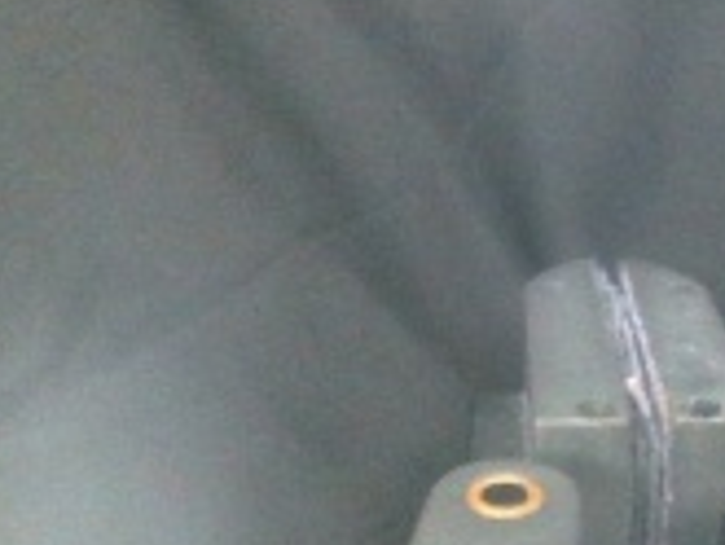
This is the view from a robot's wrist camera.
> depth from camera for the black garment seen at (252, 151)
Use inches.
approximately 6.1 inches
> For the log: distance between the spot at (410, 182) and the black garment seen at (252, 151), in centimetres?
approximately 2.6 centimetres
